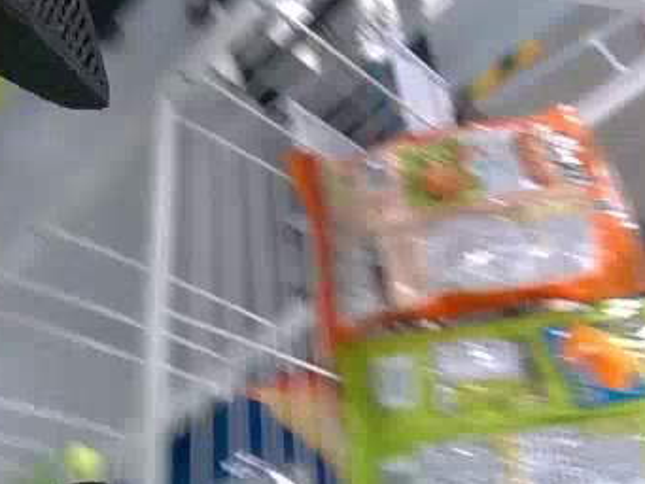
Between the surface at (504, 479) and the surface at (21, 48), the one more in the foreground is the surface at (21, 48).
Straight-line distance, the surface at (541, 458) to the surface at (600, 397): 5 cm.
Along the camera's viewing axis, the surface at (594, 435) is 40 cm out.
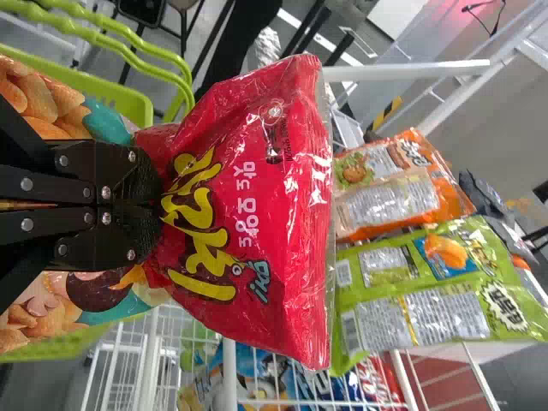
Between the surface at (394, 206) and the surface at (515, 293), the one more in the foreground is the surface at (515, 293).
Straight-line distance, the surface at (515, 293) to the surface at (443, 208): 13 cm.
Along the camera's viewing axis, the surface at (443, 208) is 44 cm out.
